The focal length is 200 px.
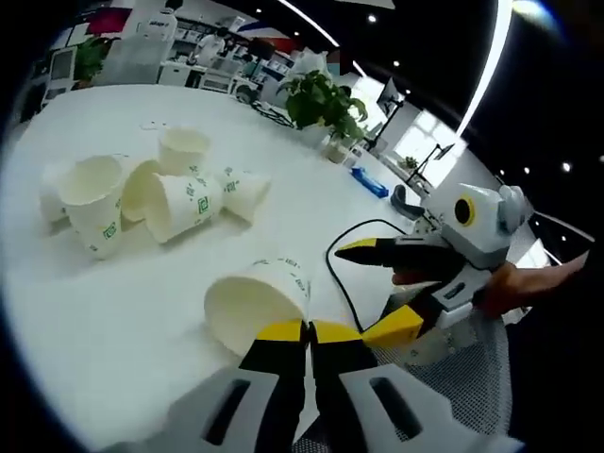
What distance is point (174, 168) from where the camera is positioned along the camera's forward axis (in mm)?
186

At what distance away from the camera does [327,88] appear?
2.053 ft

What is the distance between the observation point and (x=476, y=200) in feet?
0.415

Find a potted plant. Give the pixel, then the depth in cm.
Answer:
[320, 99], 60.8 cm

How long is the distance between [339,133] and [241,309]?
2.595 feet

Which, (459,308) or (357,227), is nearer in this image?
(459,308)

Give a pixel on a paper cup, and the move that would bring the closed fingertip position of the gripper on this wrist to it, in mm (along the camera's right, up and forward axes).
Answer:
(258, 300), offset (-26, 7, -16)

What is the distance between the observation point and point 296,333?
91 millimetres

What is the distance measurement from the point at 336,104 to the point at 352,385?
78.4 centimetres

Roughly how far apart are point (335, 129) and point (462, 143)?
515.1cm

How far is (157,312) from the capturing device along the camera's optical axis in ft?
0.425

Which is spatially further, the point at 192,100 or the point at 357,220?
the point at 192,100

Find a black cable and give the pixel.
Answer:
(340,284)

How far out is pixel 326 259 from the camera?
0.313m

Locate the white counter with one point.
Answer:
[113, 302]

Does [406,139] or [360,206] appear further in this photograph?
[406,139]

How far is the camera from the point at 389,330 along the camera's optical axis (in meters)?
0.113

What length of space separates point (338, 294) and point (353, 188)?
0.468m

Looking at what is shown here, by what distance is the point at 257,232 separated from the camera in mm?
276

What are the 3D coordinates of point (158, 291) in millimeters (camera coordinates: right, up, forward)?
(-142, -61, 144)

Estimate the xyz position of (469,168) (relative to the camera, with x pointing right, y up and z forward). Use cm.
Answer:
(415.1, 148.7, 367.0)
